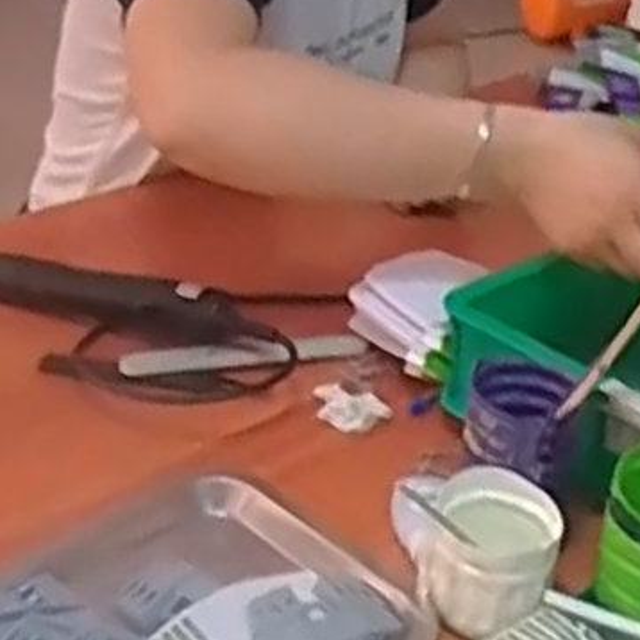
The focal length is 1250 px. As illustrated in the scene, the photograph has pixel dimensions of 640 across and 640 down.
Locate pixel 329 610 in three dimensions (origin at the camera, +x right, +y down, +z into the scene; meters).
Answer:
(0.005, 0.146, 0.641)

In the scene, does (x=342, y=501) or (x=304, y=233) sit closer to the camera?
(x=342, y=501)

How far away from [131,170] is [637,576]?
0.644 meters

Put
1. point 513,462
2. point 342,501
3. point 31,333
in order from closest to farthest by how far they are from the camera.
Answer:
1. point 513,462
2. point 342,501
3. point 31,333

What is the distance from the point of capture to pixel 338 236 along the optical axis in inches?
42.26

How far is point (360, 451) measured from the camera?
0.780 m

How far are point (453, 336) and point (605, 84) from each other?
607 mm

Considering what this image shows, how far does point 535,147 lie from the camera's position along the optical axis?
0.762 metres

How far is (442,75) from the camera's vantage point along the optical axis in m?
1.286

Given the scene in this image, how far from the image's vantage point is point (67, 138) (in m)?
1.155

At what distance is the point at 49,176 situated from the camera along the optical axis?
1.191 metres

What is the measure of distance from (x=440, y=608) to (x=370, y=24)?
0.655m

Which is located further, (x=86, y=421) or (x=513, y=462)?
(x=86, y=421)

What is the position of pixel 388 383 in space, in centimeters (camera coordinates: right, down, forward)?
(4.7, 4.3, 85.7)

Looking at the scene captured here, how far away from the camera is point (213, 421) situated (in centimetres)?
80.0

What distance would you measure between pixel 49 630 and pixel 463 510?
217mm

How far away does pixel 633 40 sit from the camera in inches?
53.69

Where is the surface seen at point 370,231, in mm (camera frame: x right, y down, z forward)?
(44, -77, 1081)

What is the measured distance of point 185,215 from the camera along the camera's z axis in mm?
1131

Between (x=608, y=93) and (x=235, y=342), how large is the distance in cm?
62.1

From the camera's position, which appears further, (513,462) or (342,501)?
(342,501)

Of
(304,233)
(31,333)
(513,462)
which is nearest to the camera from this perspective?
(513,462)

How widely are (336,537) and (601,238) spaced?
238 millimetres
